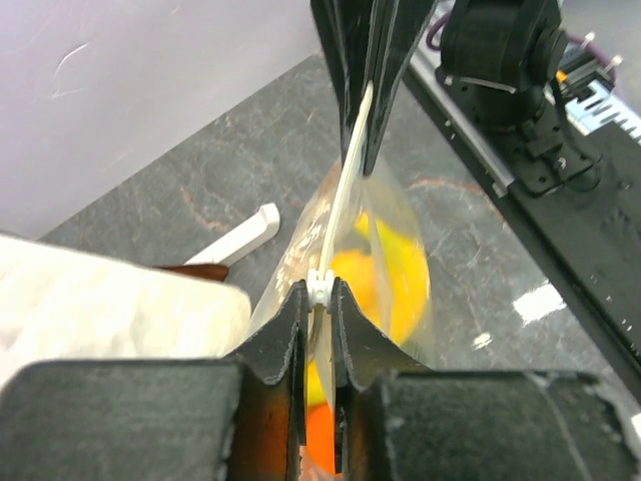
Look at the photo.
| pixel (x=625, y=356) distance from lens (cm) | 30.0 |
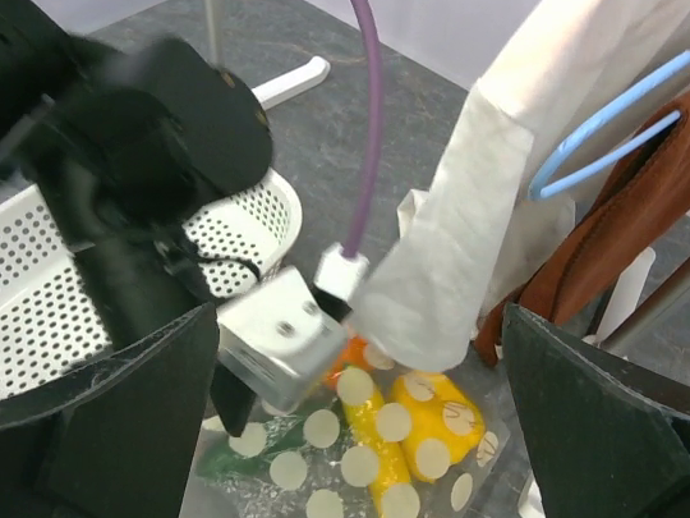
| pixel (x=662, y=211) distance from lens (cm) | 34.5 |
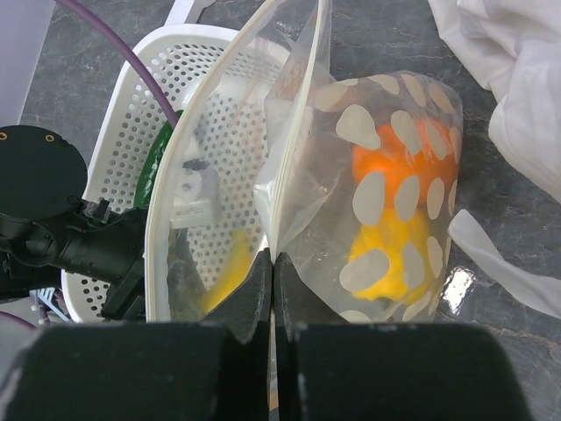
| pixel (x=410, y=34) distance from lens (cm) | 34.1 |
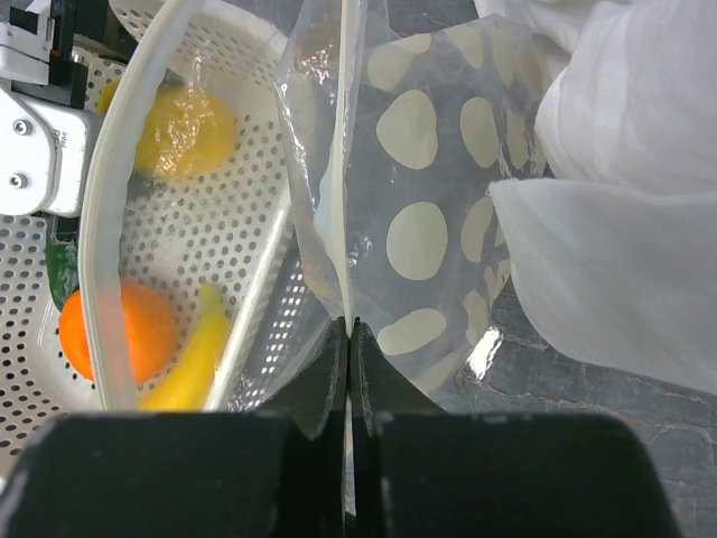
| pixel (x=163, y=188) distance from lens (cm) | 37.0 |
